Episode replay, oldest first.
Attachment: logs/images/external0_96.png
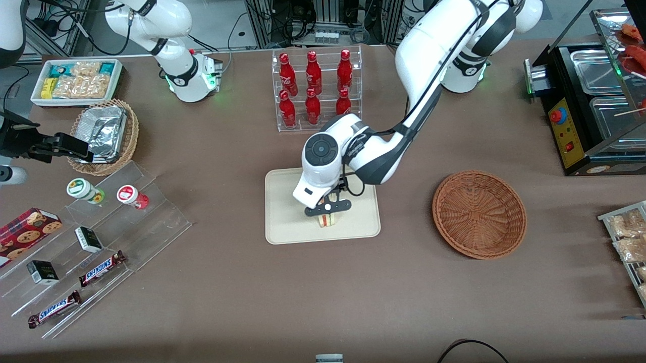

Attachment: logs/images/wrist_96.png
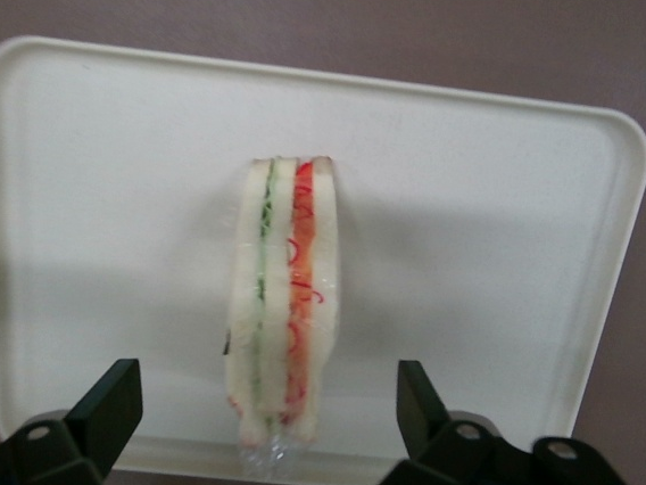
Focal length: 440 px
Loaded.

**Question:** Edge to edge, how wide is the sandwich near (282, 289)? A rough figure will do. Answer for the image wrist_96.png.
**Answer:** ~52 mm

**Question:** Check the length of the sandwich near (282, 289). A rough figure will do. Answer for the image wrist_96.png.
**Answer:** ~142 mm

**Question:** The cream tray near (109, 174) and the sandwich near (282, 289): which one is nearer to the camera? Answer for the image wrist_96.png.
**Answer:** the sandwich

